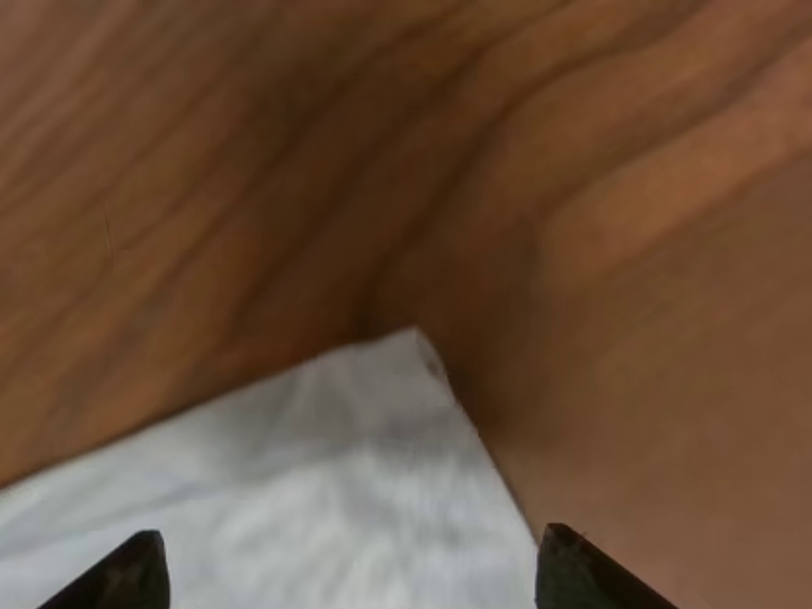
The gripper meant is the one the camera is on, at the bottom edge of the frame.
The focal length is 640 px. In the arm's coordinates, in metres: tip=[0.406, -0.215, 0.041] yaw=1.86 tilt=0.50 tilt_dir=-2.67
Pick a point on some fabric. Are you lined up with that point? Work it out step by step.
Fabric: at (317, 488)
Going straight down, the gripper lands at: (369, 515)
Offset right in the picture: about -0.012 m
Offset up in the picture: about 0.006 m
Picture right, in the arm's axes = (cos(yaw), sin(yaw)) = (cos(1.86), sin(1.86)) = (-0.285, 0.958)
Picture up, in the arm's axes = (-sin(yaw), cos(yaw)) = (-0.958, -0.285)
Move = offset right * picture right + offset up * picture up = -0.012 * (-0.285, 0.958) + 0.006 * (-0.958, -0.285) = (-0.002, -0.013) m
Target = tip + move = (0.406, -0.215) + (-0.002, -0.013) = (0.404, -0.228) m
Distance to move = sqrt((-0.002)^2 + (-0.013)^2) = 0.013 m
Lined up (within 0.02 m)? 0.013 < 0.02, so yes
